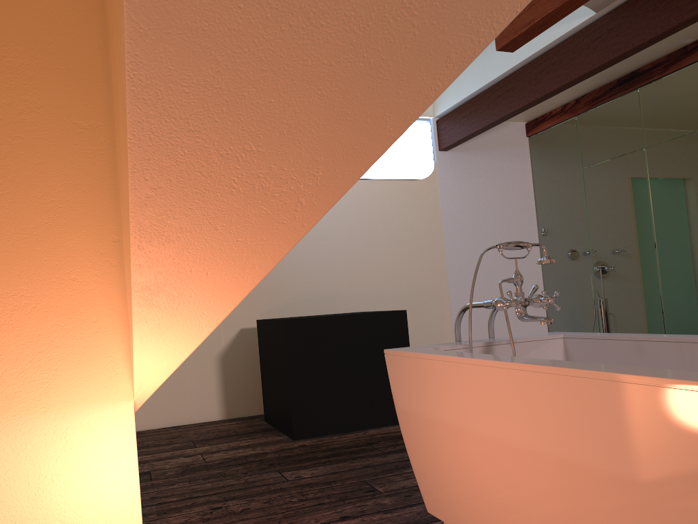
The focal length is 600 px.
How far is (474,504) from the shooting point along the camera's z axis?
1801 mm

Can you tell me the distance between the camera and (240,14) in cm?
78

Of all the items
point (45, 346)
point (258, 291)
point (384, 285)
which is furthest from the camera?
point (384, 285)

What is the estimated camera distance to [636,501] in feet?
3.95

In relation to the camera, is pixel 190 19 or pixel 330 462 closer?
pixel 190 19

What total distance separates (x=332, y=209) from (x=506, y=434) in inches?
150

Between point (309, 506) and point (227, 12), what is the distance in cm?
219

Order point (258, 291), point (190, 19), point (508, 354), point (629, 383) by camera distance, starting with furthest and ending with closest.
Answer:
point (258, 291)
point (508, 354)
point (629, 383)
point (190, 19)

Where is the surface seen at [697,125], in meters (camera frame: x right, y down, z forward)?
(2.49, -1.15, 4.31)

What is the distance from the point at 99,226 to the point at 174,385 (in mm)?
3144

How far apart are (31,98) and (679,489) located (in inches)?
71.9

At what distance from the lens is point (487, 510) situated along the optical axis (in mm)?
1739

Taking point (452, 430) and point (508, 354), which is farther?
point (508, 354)

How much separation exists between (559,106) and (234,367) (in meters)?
3.76

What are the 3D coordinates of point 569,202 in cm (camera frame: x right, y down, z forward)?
(202, -77, 553)

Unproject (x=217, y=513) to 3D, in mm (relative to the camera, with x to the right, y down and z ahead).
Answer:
(-557, 959, 2550)

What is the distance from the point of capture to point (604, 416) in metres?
1.25

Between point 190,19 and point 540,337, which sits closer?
point 190,19

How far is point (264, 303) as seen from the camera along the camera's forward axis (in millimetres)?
4923

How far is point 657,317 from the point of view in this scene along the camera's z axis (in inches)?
186

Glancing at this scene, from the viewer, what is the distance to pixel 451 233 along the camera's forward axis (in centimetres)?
560

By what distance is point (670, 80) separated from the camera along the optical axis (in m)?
4.50

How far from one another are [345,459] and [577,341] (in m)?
1.50
